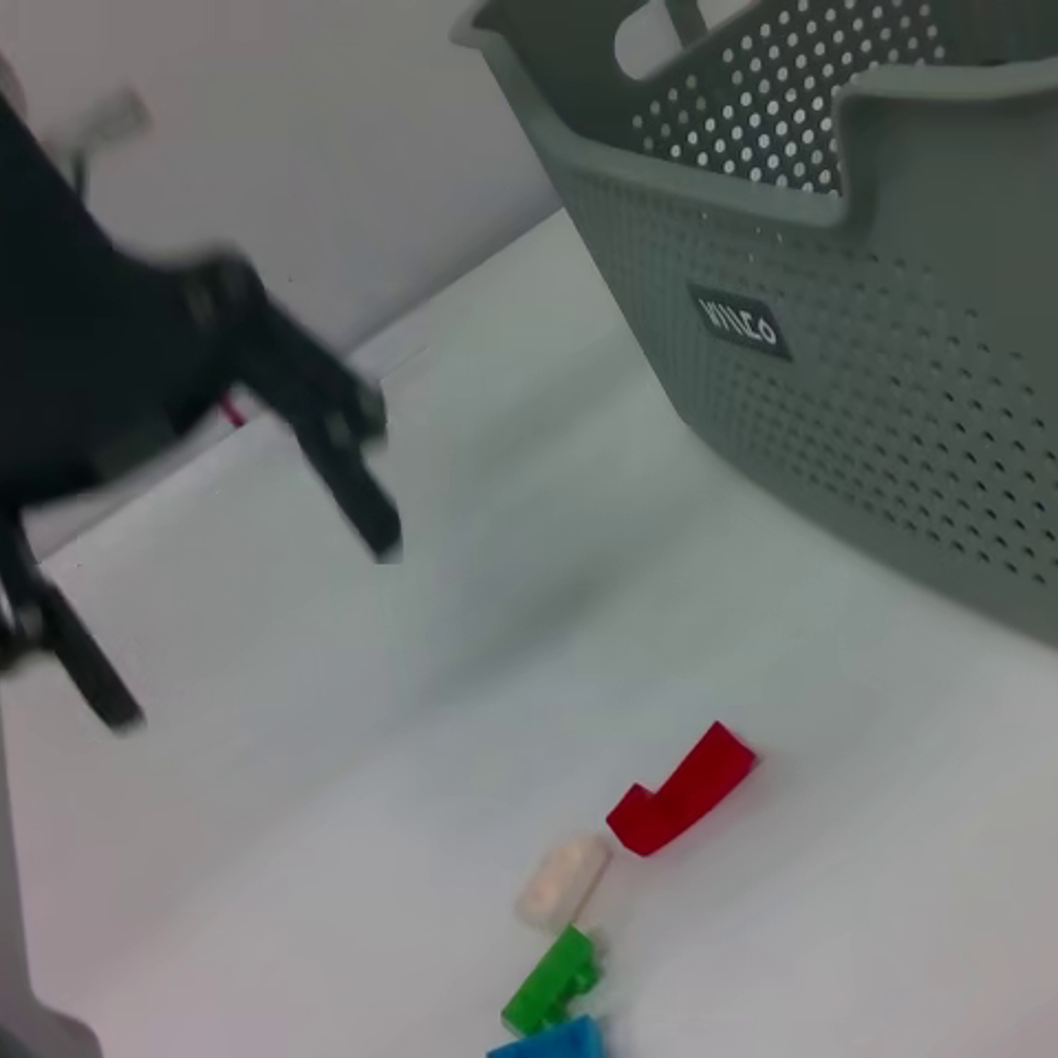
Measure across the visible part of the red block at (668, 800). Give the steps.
Real size ~ 4.9 cm
Endpoints: (620, 837), (743, 744)
Size in pixels = sqrt((743 - 620)**2 + (837 - 744)**2) = 154 px
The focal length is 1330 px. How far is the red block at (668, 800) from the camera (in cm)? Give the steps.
Depth = focal length * real size / size in pixels = 1330 * 4.9 / 154 = 42.3 cm
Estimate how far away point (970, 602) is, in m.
0.43
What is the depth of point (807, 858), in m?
0.39
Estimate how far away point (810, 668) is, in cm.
45.0
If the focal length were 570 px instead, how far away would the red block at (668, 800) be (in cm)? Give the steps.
Depth = focal length * real size / size in pixels = 570 * 4.9 / 154 = 18.1 cm
